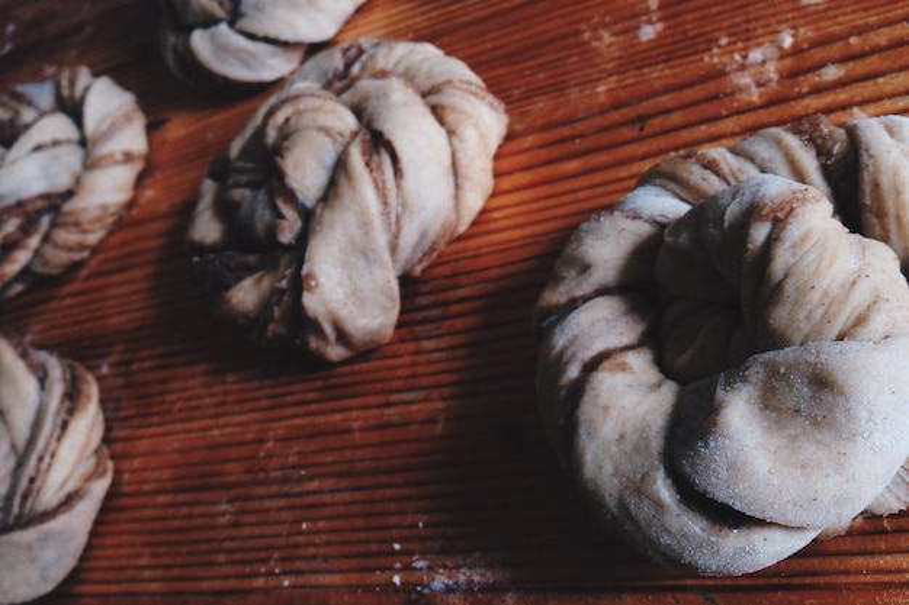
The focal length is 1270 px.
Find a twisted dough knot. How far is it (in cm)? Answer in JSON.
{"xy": [346, 193], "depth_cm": 30.1}
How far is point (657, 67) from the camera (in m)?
0.315
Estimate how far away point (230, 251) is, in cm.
32.7
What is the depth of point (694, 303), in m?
0.260
